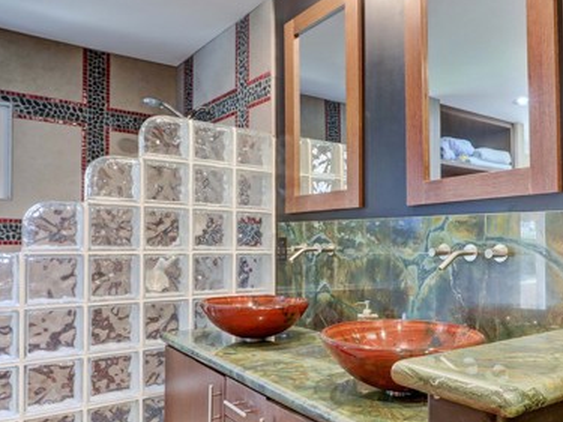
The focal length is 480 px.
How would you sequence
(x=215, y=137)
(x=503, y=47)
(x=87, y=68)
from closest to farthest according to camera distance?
(x=503, y=47), (x=215, y=137), (x=87, y=68)

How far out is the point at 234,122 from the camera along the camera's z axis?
286cm

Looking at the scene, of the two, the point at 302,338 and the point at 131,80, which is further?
the point at 131,80

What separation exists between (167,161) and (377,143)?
935 millimetres

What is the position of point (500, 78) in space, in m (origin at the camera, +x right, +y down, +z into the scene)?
(0.66, -0.40, 1.40)

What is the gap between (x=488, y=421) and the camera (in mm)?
650

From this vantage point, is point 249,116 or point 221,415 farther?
point 249,116

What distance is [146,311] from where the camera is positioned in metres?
2.13

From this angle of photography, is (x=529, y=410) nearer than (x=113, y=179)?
Yes

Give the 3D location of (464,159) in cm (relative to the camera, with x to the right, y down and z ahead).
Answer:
(59, -16, 149)

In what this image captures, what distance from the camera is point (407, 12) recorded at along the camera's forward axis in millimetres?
1698

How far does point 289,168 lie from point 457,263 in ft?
3.64

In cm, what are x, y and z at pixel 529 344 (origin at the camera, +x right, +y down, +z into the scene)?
(51, 27, 91)

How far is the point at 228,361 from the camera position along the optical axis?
1575 mm

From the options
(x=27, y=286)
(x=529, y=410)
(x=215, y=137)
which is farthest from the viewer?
(x=215, y=137)

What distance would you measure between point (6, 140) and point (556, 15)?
9.63 feet

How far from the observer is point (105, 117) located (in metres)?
3.34

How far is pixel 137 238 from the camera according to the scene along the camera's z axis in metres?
2.11

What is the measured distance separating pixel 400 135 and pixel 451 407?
1.19 m

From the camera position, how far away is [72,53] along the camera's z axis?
3250mm

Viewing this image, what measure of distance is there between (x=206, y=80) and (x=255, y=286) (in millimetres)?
1459

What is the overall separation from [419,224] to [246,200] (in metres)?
1.03

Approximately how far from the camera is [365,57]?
1.93 metres
